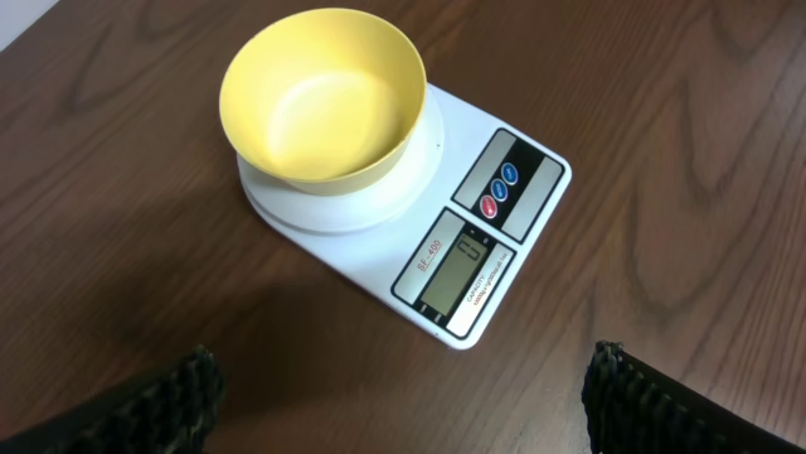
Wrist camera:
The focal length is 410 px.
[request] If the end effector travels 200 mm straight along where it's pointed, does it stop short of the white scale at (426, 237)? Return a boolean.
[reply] False
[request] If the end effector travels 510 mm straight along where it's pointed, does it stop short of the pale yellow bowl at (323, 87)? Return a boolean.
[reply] False
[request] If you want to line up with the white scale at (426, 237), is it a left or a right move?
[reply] Right
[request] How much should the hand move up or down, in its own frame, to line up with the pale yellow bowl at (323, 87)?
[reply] Up: 35 mm
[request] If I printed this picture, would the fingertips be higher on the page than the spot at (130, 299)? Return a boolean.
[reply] False
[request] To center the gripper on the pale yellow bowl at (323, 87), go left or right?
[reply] Left
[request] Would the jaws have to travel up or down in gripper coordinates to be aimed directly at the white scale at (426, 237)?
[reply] Down
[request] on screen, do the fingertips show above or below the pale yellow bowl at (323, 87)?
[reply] Below
